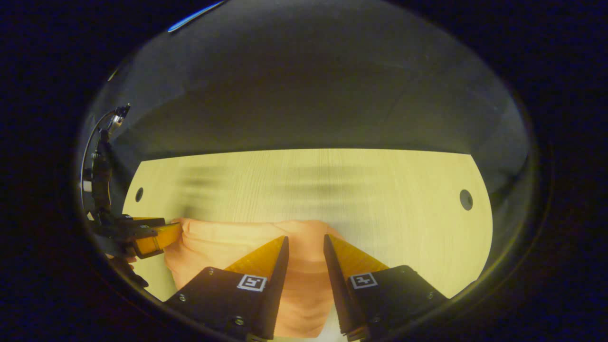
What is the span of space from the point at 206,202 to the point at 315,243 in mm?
246

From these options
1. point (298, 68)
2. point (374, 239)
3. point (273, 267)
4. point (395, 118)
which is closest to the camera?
point (273, 267)

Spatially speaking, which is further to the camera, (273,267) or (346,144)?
(346,144)

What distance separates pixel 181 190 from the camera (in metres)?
0.308

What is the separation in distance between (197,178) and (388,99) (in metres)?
0.478

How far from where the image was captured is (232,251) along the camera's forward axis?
0.662 ft

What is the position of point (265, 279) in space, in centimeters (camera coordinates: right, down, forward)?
(-2.4, 7.4, 7.1)

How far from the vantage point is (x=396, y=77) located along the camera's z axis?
0.168 m

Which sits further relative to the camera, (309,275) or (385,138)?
(385,138)

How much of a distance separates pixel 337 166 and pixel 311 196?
90 mm

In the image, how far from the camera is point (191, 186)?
12.31 inches

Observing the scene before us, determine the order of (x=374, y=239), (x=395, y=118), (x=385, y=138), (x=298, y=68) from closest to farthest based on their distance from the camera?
(x=298, y=68) < (x=374, y=239) < (x=395, y=118) < (x=385, y=138)

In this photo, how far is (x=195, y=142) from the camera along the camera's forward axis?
329mm

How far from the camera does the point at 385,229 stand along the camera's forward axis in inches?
8.43

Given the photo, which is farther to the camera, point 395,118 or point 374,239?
point 395,118

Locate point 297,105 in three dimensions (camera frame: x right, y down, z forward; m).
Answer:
(-0.013, -0.140, 0.245)

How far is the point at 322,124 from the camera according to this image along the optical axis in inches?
11.19

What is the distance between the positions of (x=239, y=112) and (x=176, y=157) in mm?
345

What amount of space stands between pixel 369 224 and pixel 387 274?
0.167 metres

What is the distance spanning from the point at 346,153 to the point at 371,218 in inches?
6.58

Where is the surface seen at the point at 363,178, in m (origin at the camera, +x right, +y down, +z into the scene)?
(0.113, 0.008, 0.281)

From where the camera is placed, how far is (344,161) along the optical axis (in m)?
0.311

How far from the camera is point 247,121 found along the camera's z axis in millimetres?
277
